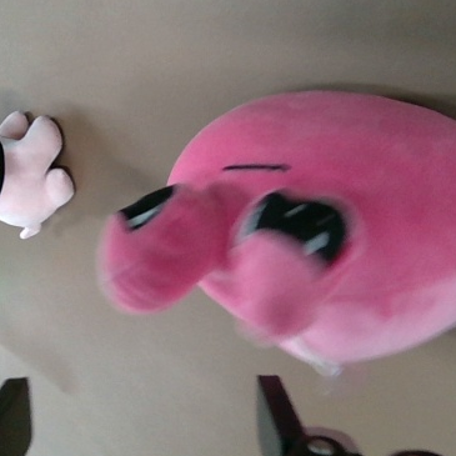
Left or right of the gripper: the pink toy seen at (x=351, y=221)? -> right
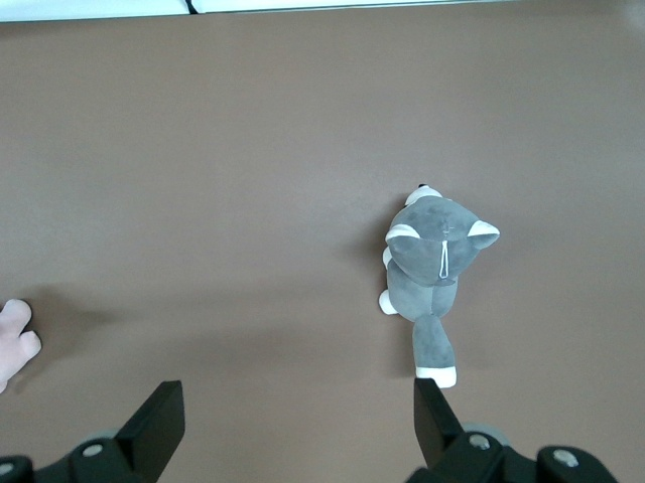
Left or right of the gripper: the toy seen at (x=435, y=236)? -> right
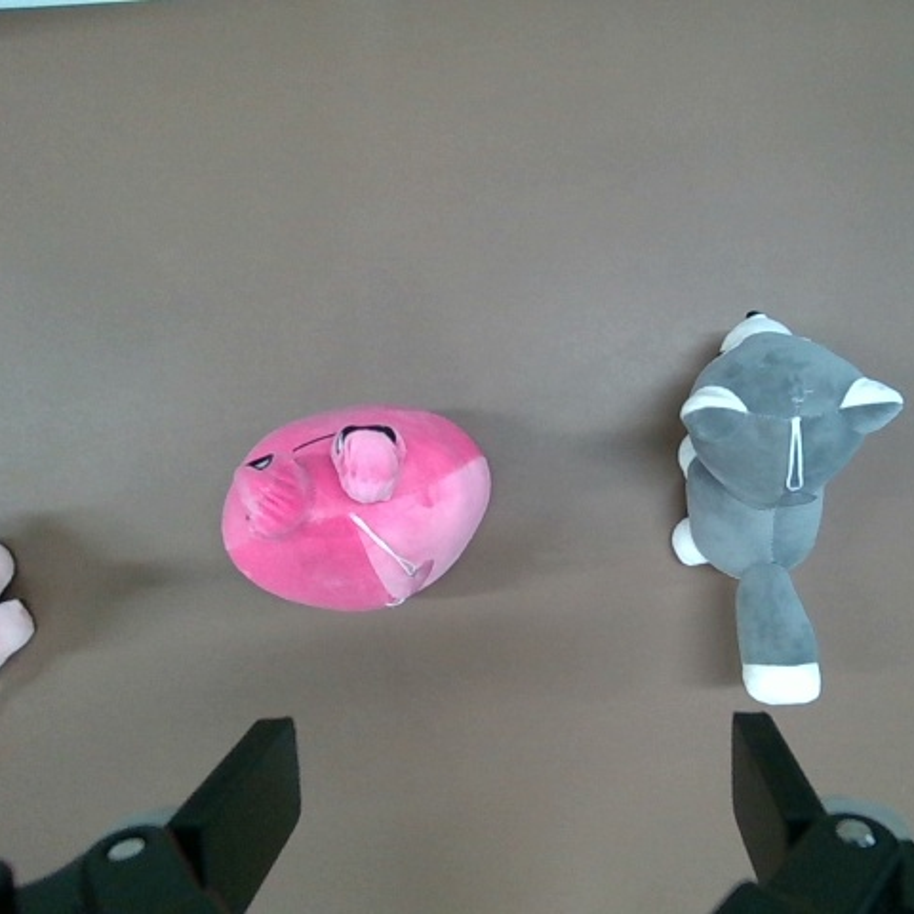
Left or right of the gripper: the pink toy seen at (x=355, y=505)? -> left
